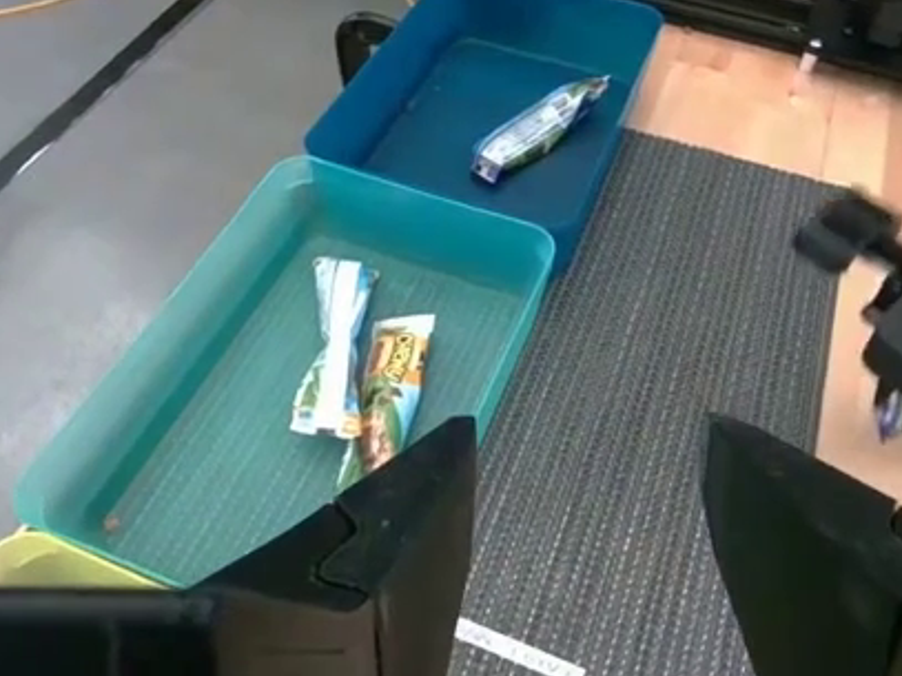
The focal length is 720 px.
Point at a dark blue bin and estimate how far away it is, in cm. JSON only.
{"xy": [501, 36], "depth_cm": 63.2}
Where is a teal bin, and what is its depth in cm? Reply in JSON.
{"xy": [176, 477], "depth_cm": 39.7}
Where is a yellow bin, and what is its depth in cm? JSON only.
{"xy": [29, 559], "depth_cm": 32.0}
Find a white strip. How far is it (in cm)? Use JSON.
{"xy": [541, 659], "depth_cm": 35.5}
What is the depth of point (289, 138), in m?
1.742
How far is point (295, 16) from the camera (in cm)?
203.5
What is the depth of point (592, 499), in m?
0.404
